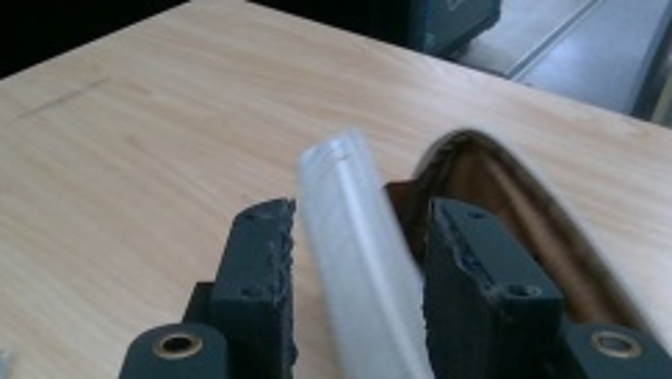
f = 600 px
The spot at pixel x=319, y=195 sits 22.2 cm from the camera.
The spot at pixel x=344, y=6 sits 137.4 cm from the camera.
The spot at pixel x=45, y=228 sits 35.6 cm from the camera.
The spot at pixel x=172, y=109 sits 46.5 cm from the camera.
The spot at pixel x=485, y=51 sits 199.2 cm from the camera.
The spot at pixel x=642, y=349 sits 7.0 cm from the camera.
